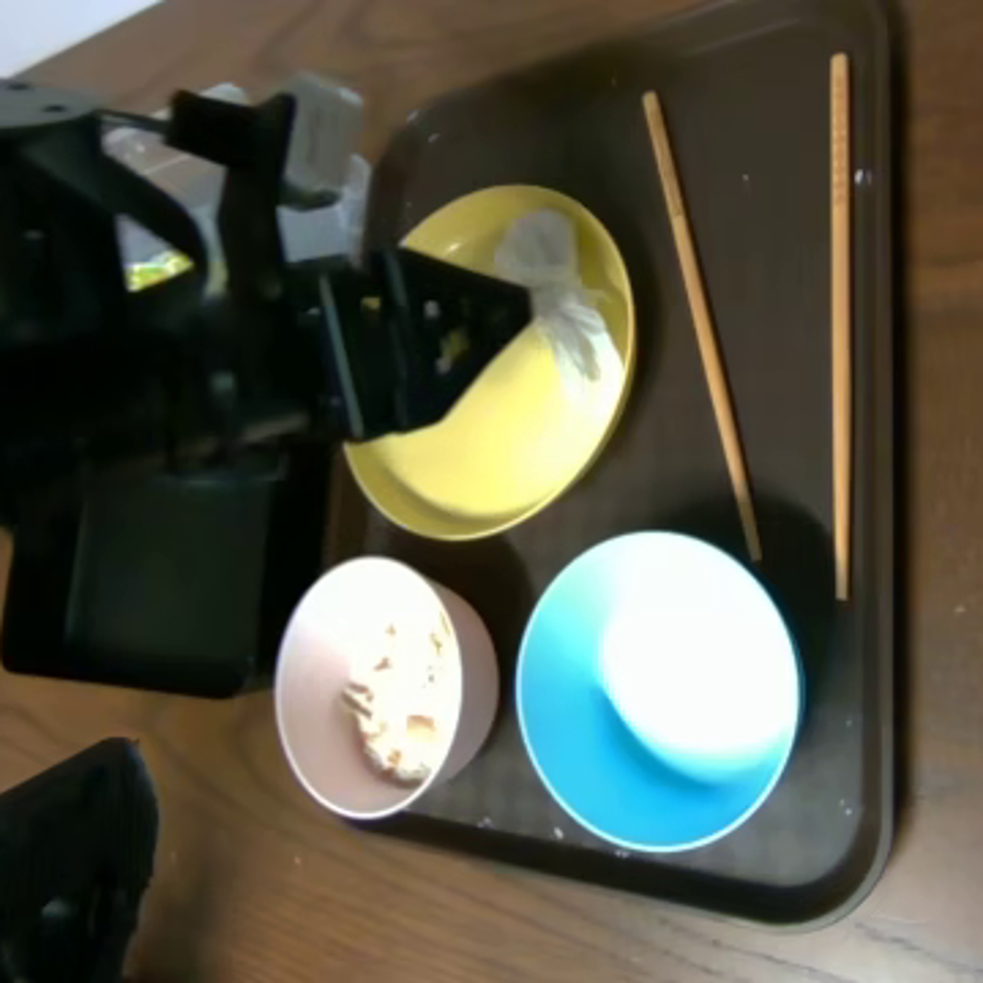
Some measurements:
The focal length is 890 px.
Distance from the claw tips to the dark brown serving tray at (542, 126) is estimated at 44.0 centimetres.
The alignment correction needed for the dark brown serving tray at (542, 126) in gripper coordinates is 2.0 centimetres to the left and 5.0 centimetres up.
